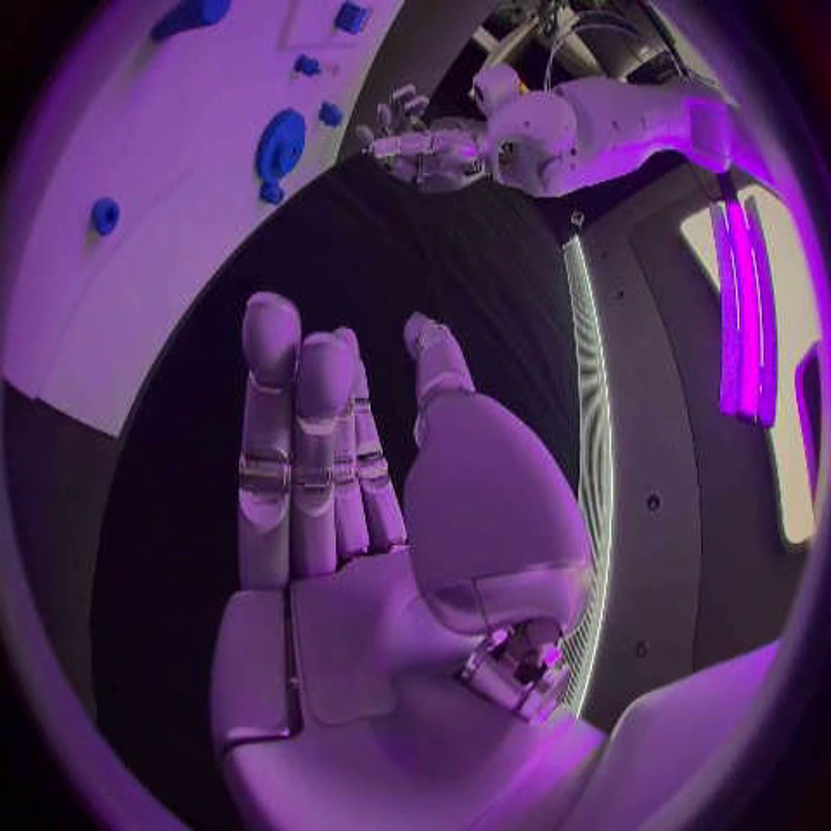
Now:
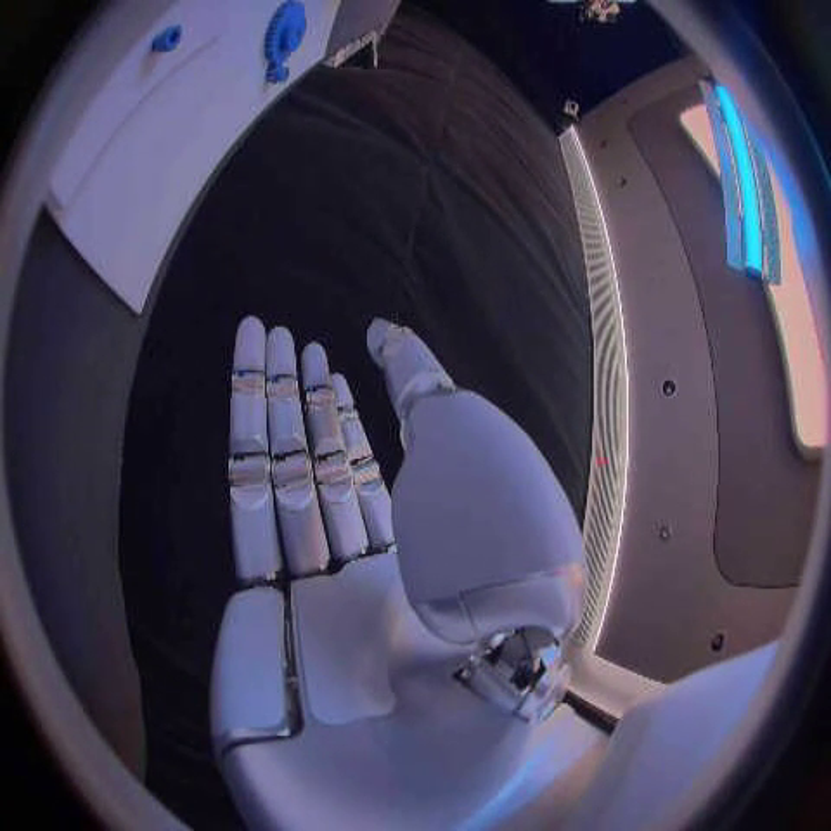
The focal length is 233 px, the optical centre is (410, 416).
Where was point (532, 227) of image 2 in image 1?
[529, 338]
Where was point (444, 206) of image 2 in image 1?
[444, 315]
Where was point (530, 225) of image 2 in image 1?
[527, 336]
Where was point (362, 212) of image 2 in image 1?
[362, 312]
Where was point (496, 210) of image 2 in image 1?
[495, 320]
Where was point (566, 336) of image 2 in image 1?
[553, 448]
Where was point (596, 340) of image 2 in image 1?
[583, 449]
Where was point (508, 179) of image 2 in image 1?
[510, 288]
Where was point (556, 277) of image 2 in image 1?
[548, 389]
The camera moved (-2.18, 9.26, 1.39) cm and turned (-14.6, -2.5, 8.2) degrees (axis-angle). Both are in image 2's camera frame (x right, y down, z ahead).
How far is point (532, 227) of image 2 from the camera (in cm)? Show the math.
In image 1: (529, 338)
Lens distortion: too large to triangulate
Depth by eye ≈ 104.6 cm
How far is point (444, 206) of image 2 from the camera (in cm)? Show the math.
In image 1: (444, 315)
Lens distortion: too large to triangulate
Depth by eye ≈ 74.4 cm
